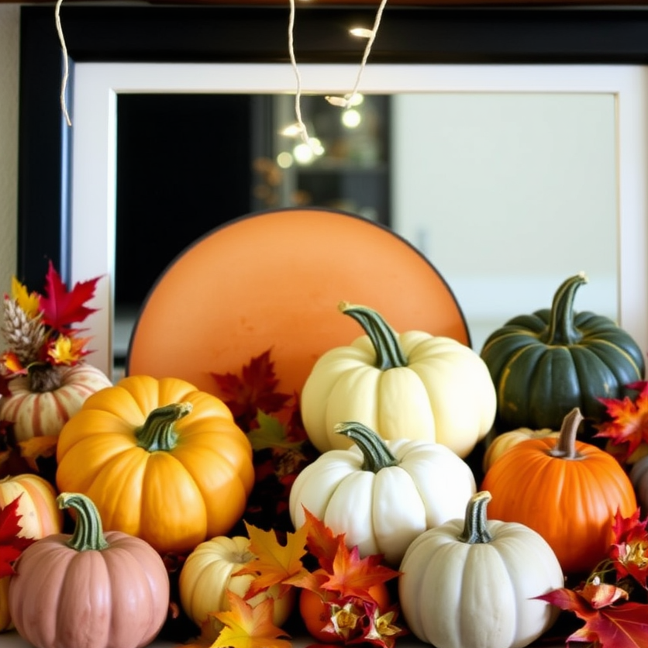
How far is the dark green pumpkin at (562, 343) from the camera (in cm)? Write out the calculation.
Edge pixels: (499, 425), (629, 334)
True size ≈ 16.8 cm
Size in the image = sqrt((629 - 499)^2 + (425 - 334)^2) = 159 px
Focal length ≈ 950 px
Distance = focal length * true size / size in the image = 950 * 16.8 / 159 = 100.4 cm
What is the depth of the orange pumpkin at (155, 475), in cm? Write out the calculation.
Edge pixels: (56, 469), (254, 469)
True size ≈ 18.2 cm
Size in the image = 254 - 56 = 198 px
Distance = focal length * true size / size in the image = 950 * 18.2 / 198 = 87.3 cm
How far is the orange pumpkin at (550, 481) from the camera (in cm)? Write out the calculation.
Edge pixels: (518, 442), (603, 558)
True size ≈ 12.8 cm
Size in the image = sqrt((603 - 518)^2 + (558 - 442)^2) = 144 px
Distance = focal length * true size / size in the image = 950 * 12.8 / 144 = 84.4 cm
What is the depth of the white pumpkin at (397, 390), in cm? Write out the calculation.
Edge pixels: (300, 397), (496, 397)
True size ≈ 19.4 cm
Size in the image = 496 - 300 = 196 px
Distance = focal length * true size / size in the image = 950 * 19.4 / 196 = 94.0 cm
